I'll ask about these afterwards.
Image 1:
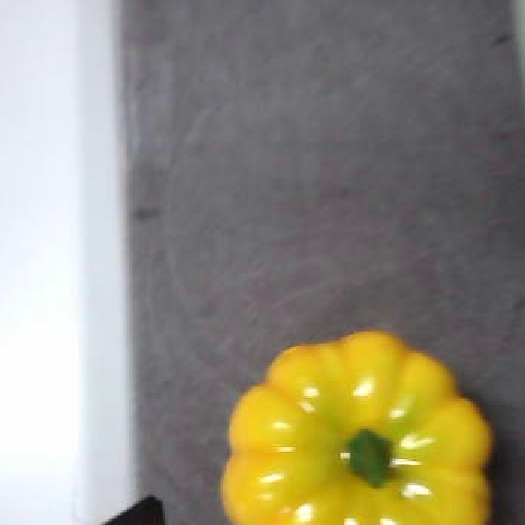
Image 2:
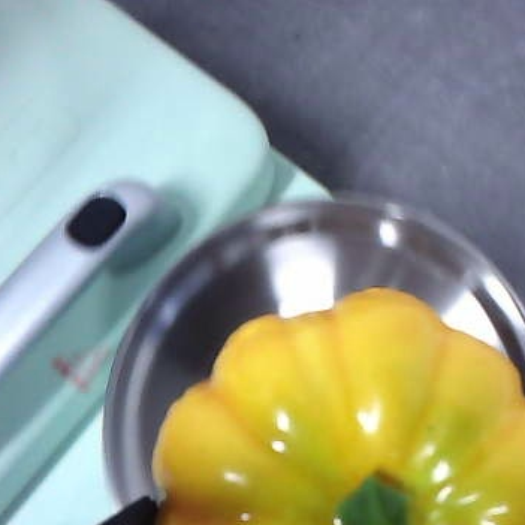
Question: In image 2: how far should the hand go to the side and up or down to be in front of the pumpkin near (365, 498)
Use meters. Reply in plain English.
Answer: Correction is 0.000 metres right and 0.019 metres up.

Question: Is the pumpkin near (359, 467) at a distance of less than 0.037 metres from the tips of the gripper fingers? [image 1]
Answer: No

